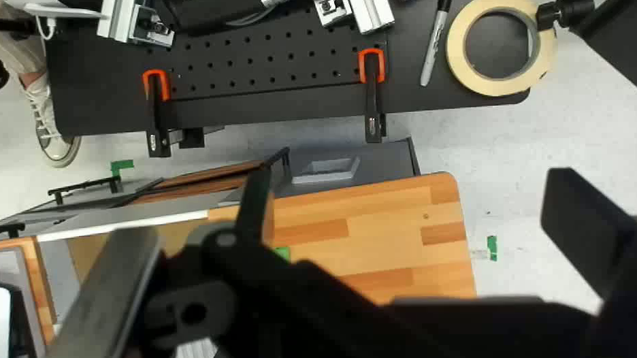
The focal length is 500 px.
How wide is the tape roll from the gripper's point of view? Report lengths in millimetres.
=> 108 mm.
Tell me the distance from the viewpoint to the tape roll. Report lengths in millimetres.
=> 537 mm.
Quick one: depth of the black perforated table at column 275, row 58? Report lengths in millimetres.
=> 585 mm.
